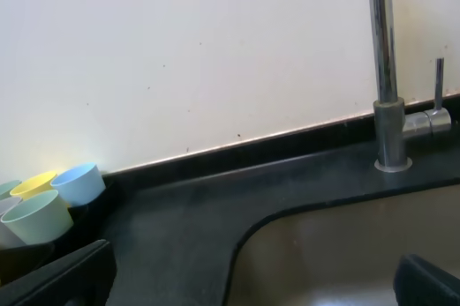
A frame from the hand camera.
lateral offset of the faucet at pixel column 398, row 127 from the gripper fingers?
right by 183 millimeters
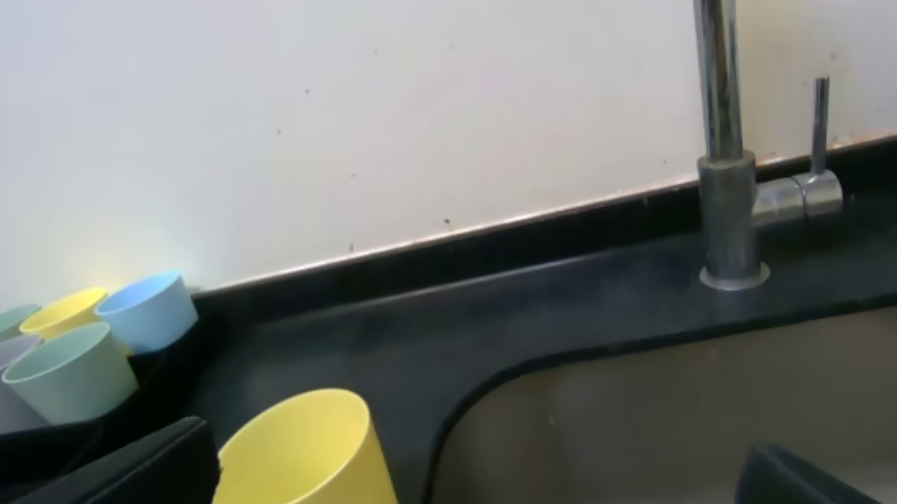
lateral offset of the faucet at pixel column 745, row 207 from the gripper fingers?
right by 183 millimeters
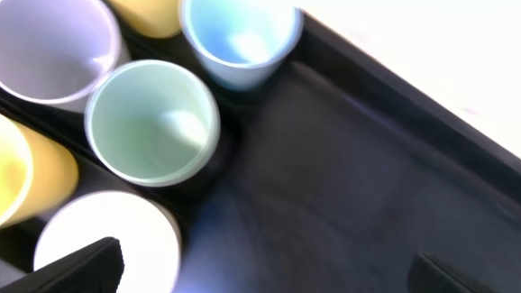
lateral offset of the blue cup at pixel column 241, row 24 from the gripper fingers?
left by 21 millimeters
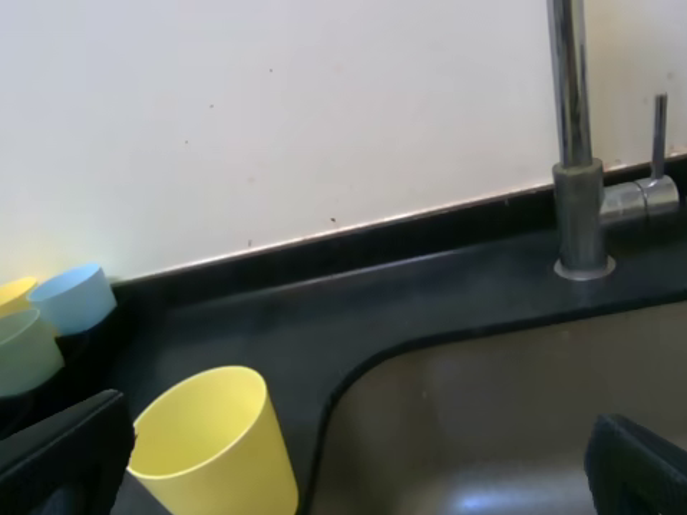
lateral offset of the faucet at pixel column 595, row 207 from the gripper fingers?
right by 185 millimeters
